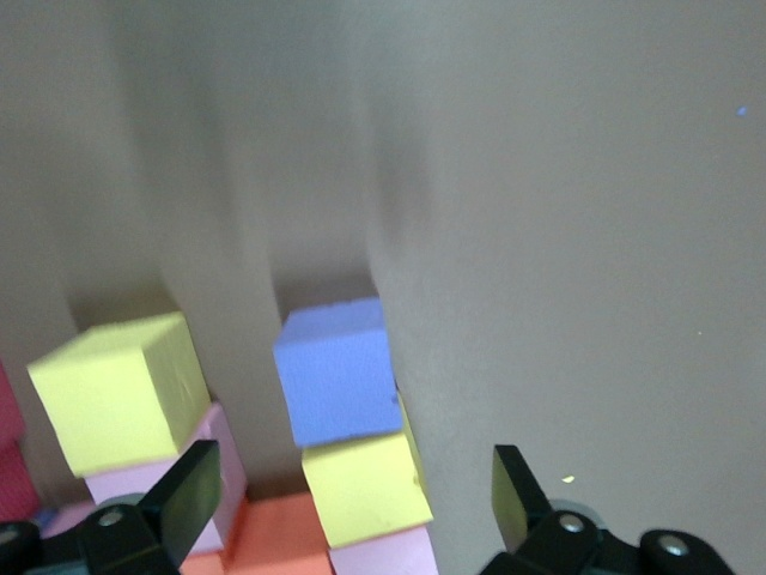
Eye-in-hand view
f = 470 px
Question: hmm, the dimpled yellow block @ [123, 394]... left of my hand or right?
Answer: left

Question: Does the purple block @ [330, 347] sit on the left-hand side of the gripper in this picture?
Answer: yes

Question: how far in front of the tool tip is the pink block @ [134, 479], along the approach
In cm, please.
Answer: 8 cm

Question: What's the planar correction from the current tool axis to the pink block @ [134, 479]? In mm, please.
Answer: left 127 mm; down 47 mm

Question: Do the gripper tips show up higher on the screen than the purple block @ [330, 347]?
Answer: no

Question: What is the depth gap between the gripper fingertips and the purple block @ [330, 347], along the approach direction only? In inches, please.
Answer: 3 in

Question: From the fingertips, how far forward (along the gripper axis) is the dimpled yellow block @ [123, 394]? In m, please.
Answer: 0.07 m

